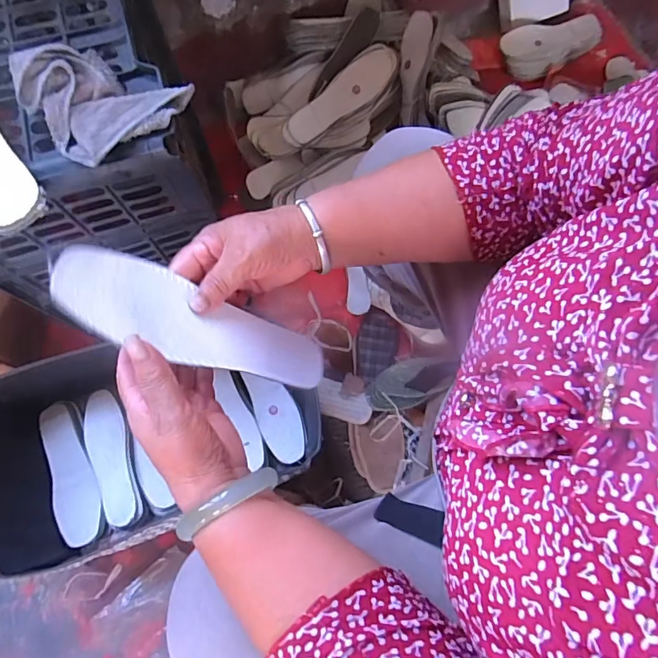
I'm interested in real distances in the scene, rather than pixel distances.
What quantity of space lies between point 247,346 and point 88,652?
27.00 inches

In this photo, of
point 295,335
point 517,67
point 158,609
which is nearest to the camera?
point 295,335

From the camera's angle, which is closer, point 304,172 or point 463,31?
point 304,172

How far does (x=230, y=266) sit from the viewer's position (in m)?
0.347

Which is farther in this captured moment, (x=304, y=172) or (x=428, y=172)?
(x=304, y=172)

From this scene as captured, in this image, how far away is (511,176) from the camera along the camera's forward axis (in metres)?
0.359

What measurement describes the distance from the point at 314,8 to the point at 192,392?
33.19 inches

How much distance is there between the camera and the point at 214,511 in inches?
11.95

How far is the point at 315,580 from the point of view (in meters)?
0.283

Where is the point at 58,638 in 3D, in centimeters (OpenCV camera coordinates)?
(-43.3, 49.6, 74.4)

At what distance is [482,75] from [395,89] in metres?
0.234

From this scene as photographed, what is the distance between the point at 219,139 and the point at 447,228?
2.582 feet

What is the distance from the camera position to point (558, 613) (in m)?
0.204

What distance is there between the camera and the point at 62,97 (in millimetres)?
424

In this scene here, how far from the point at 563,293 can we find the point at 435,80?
0.805 meters

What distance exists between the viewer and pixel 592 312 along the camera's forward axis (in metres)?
0.240

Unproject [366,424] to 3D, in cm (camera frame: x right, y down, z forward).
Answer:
(6.4, 16.3, 79.1)

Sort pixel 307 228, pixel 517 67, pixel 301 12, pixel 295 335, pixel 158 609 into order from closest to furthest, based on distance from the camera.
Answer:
pixel 307 228
pixel 295 335
pixel 158 609
pixel 301 12
pixel 517 67

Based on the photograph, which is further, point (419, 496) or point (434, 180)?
point (419, 496)

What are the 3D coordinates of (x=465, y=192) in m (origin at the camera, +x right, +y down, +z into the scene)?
(0.106, -0.106, 0.362)

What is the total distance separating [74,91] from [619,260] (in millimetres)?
466

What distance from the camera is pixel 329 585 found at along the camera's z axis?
0.924 feet

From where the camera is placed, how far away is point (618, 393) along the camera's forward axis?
199 mm
